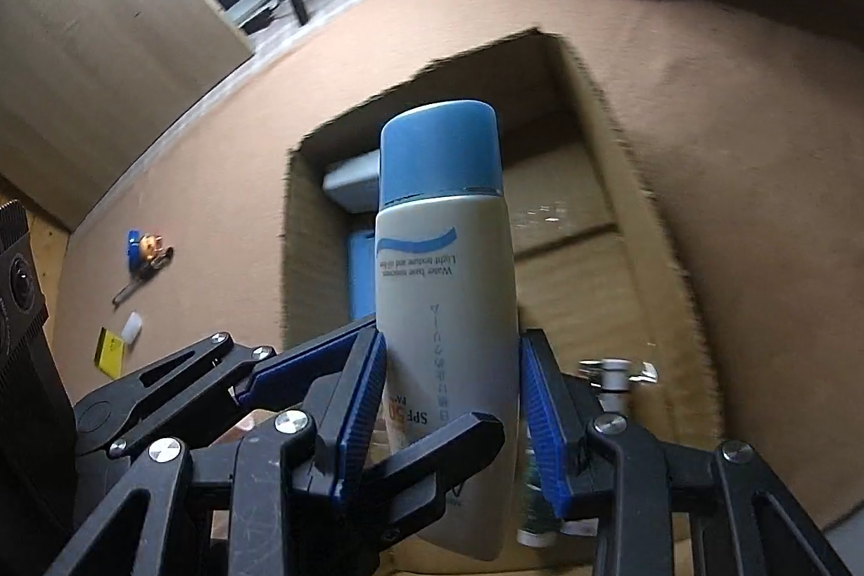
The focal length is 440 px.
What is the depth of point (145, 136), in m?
0.510
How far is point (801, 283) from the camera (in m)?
0.158
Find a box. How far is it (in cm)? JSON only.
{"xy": [597, 273], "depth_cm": 20.2}
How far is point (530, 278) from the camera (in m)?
0.215
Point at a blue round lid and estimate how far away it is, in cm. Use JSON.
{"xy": [437, 149], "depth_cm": 11.5}
